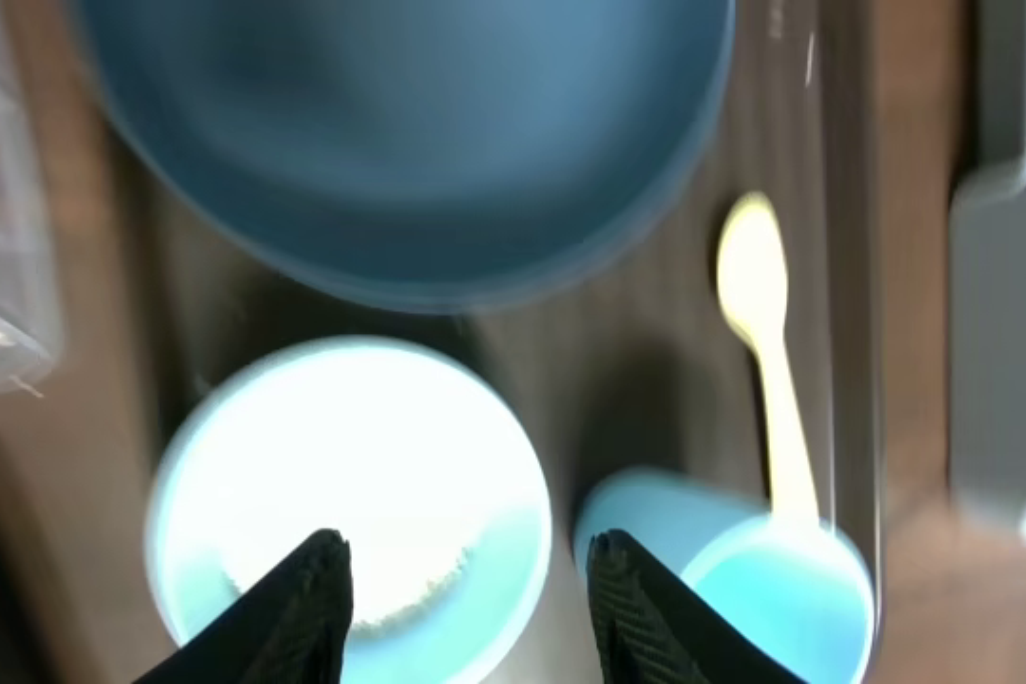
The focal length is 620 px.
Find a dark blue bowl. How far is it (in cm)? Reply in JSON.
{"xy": [434, 149], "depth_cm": 23.2}
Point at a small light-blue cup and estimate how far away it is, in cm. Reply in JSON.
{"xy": [776, 570], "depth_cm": 23.2}
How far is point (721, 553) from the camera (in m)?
0.187
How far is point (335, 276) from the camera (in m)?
0.183
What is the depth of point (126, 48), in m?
0.184
